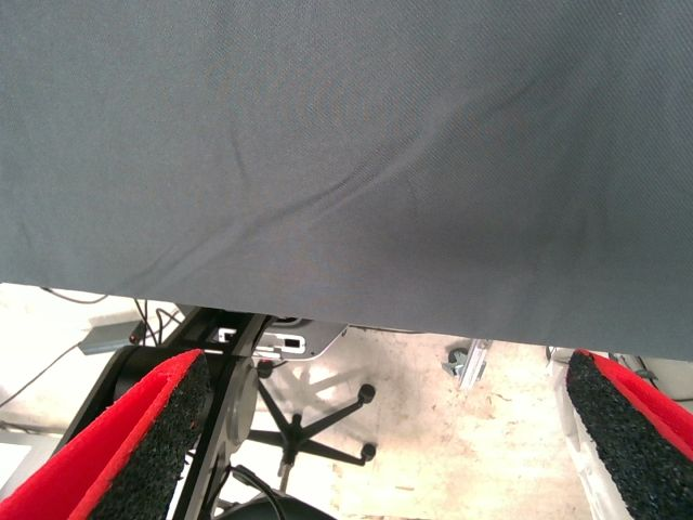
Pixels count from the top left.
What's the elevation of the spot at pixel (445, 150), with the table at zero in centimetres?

0.0 cm

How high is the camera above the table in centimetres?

17.8 cm

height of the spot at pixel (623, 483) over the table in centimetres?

13.2 cm

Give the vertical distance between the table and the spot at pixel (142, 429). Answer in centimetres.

13.7 cm

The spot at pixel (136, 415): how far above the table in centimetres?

13.4 cm

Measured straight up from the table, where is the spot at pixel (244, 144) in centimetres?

0.0 cm

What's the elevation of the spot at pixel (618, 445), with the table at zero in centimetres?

12.8 cm

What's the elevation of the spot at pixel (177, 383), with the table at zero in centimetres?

12.4 cm

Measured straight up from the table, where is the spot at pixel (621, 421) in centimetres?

12.5 cm

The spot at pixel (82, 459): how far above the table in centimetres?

14.4 cm

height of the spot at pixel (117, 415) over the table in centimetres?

13.4 cm

